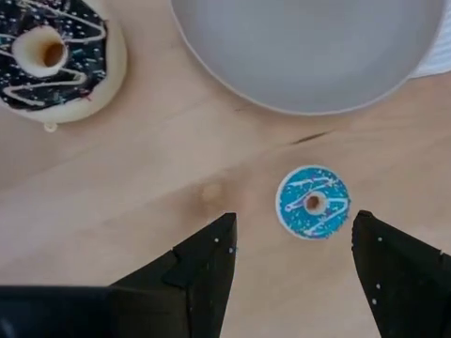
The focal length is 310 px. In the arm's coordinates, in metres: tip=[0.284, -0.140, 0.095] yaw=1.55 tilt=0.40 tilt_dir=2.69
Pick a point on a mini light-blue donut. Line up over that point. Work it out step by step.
Mini light-blue donut: at (315, 202)
Where the gripper would land: (245, 201)
Offset right in the image ~ 0.043 m
Offset up in the image ~ 0.001 m
Image right, in the arm's axes = (cos(yaw), sin(yaw)) = (cos(1.55), sin(1.55)) = (0.021, 1.000)
Image up, in the arm's axes = (-sin(yaw), cos(yaw)) = (-1.000, 0.021)
Move = offset right * image right + offset up * image up = 0.043 * (0.021, 1.000) + 0.001 * (-1.000, 0.021) = (0.000, 0.043) m
Target = tip + move = (0.284, -0.140) + (0.000, 0.043) = (0.284, -0.097) m
Distance to move = sqrt(0.000**2 + 0.043**2) = 0.043 m
Lined up before moving (within 0.02 m)? 0.043 >= 0.02, so no
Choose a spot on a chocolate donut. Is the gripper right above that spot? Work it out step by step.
Chocolate donut: at (47, 54)
Where the gripper would land: (245, 201)
Offset right in the image ~ -0.126 m
Offset up in the image ~ 0.094 m
Image right, in the arm's axes = (cos(yaw), sin(yaw)) = (cos(1.55), sin(1.55)) = (0.021, 1.000)
Image up, in the arm's axes = (-sin(yaw), cos(yaw)) = (-1.000, 0.021)
Move = offset right * image right + offset up * image up = -0.126 * (0.021, 1.000) + 0.094 * (-1.000, 0.021) = (-0.097, -0.124) m
Target = tip + move = (0.284, -0.140) + (-0.097, -0.124) = (0.187, -0.264) m
Distance to move = sqrt((-0.097)**2 + (-0.124)**2) = 0.157 m
Lined up (within 0.02 m)? 0.157 >= 0.02, so no
